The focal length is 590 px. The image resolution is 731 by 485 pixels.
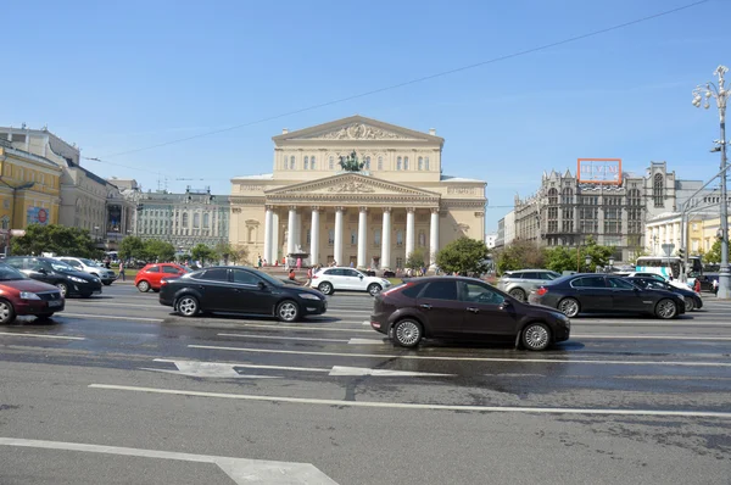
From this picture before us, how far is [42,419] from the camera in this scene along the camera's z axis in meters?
6.16

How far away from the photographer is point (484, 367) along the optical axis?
9734 mm

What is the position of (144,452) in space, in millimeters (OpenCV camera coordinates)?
(-1965, 1867, 5254)

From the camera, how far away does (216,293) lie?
16.0m

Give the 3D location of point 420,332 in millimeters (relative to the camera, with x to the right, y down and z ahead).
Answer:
(1085, 1753, 11578)

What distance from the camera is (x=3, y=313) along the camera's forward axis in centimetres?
1366

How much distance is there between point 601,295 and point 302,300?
32.3 feet

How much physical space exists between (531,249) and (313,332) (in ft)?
169

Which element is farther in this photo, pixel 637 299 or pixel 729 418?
pixel 637 299

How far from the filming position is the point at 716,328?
16.8m

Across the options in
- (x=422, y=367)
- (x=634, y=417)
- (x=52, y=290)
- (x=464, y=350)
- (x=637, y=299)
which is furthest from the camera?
(x=637, y=299)

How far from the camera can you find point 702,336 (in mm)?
14648

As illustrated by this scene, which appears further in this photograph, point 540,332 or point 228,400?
point 540,332

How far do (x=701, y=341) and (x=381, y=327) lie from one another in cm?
767

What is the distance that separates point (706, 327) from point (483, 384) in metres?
12.0

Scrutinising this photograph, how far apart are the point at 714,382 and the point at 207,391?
743 cm

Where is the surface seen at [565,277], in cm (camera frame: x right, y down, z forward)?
(671, 116, 1981)

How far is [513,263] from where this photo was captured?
5994 centimetres

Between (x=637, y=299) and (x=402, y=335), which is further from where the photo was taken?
(x=637, y=299)

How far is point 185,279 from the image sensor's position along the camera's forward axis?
16.4m

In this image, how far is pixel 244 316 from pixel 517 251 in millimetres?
48174

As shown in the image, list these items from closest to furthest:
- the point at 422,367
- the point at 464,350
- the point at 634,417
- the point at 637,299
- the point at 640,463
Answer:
the point at 640,463
the point at 634,417
the point at 422,367
the point at 464,350
the point at 637,299

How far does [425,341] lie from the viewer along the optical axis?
497 inches
